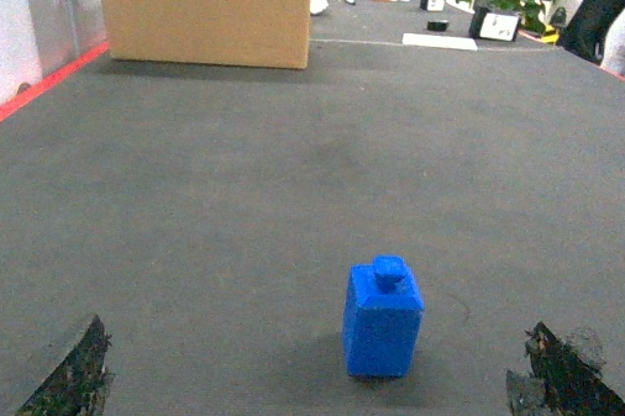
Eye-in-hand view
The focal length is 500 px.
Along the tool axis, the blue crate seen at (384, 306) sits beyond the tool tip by 18.6cm.
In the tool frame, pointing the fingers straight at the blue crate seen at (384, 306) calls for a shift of 6.2cm to the right and 14.7cm down.
